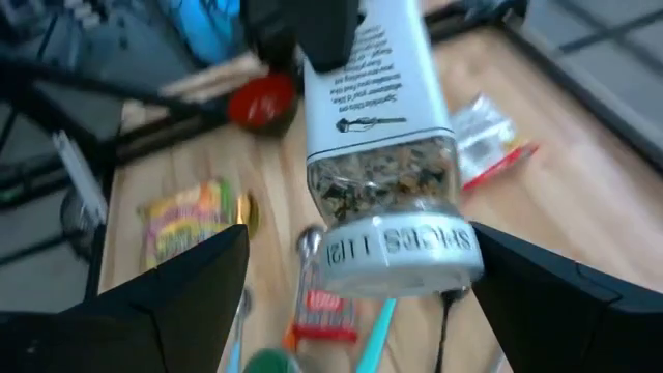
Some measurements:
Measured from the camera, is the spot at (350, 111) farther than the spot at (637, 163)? no
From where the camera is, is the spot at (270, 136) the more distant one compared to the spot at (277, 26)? yes
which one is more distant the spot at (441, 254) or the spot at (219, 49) spot at (219, 49)
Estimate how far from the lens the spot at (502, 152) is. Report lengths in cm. 41.3
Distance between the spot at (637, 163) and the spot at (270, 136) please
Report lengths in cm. 49.8
